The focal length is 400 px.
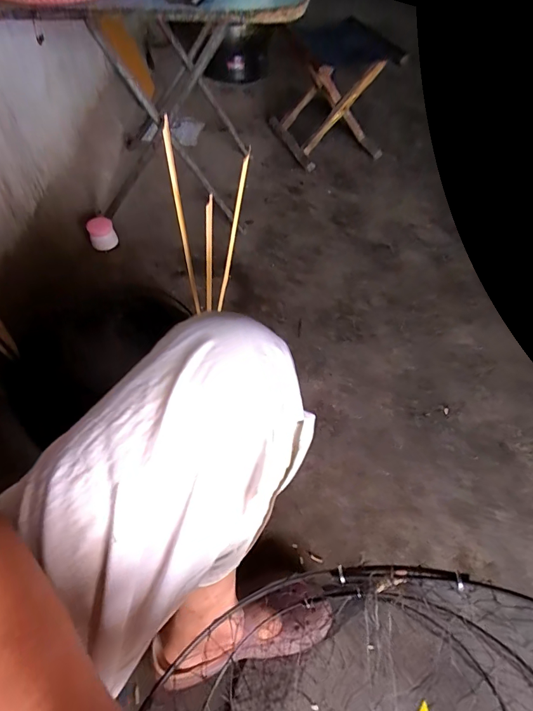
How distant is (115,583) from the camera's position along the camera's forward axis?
279 millimetres

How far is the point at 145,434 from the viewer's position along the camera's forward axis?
0.282 m

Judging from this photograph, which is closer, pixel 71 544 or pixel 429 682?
pixel 71 544

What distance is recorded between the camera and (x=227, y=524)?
338 millimetres

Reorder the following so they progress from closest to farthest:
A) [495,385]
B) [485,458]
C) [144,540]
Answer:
1. [144,540]
2. [485,458]
3. [495,385]

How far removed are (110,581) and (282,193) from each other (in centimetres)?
109.2

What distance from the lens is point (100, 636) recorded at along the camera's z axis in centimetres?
28.4

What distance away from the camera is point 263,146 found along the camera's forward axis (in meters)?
1.353

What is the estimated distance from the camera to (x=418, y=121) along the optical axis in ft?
4.522

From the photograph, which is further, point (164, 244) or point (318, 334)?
point (164, 244)

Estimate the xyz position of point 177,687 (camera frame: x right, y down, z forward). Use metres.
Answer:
(-0.108, 0.402, 0.489)

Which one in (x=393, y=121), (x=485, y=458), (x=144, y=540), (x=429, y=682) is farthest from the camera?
(x=393, y=121)

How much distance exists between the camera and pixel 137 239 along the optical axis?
3.213ft

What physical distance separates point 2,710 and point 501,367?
0.902 meters

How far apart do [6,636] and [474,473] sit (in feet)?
2.344

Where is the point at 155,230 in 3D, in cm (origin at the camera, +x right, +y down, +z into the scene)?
(-26.9, -30.4, 97.9)

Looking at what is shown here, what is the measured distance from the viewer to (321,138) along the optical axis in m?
1.241

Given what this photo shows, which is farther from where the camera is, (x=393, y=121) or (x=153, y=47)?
(x=153, y=47)

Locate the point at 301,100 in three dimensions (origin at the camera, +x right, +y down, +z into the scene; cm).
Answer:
(11.5, -83.4, 131.9)

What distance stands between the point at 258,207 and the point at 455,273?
0.552 metres

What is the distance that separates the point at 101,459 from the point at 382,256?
907 millimetres

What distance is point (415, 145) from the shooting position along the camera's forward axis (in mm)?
1364

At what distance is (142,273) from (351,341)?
52.3cm
